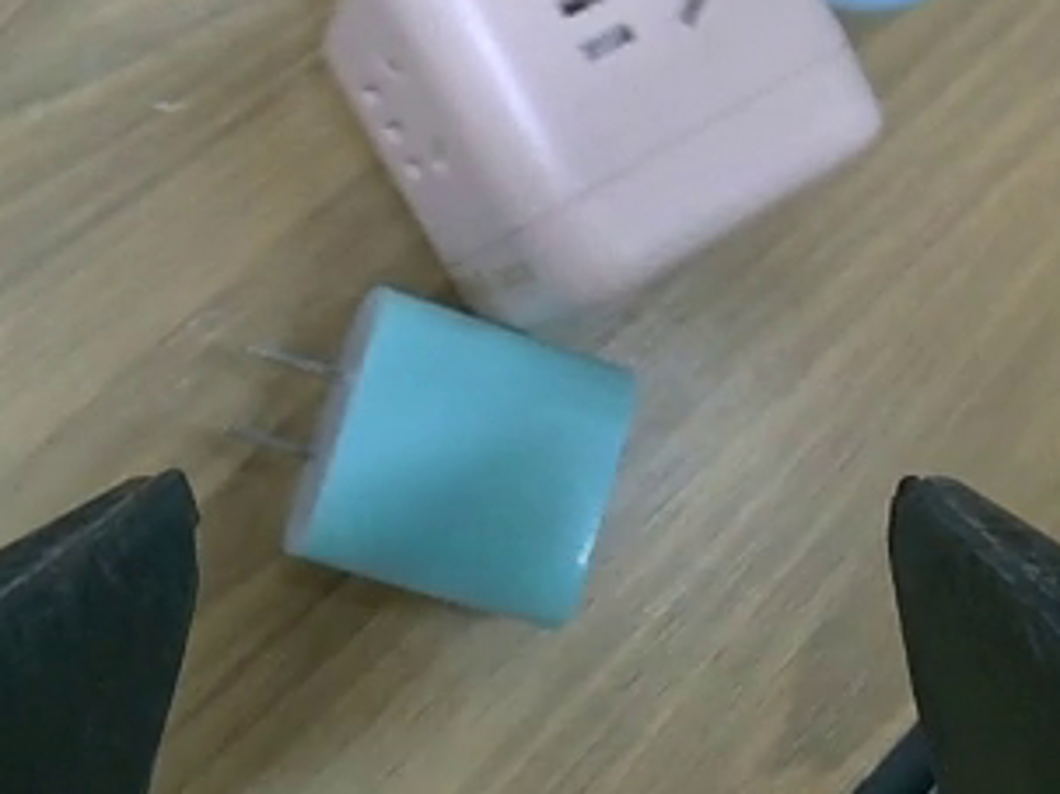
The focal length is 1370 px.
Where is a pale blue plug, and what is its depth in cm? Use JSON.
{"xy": [460, 473], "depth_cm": 20.0}
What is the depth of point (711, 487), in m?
0.241
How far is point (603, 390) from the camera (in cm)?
20.9
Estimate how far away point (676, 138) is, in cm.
18.1
